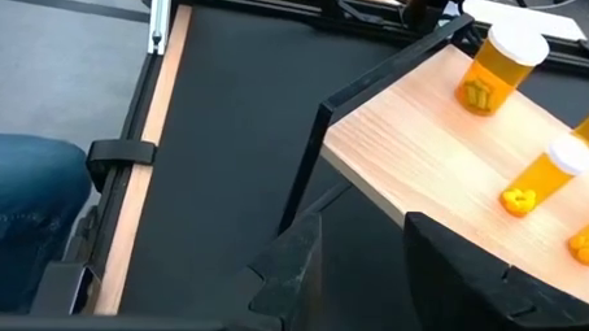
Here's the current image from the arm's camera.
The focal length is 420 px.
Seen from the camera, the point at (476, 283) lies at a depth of 3 inches.
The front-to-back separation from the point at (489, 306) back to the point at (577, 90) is 23 inches.
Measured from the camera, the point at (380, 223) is 17 inches away.
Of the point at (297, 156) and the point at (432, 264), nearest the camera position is the point at (432, 264).
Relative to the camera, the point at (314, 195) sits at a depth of 17 inches.
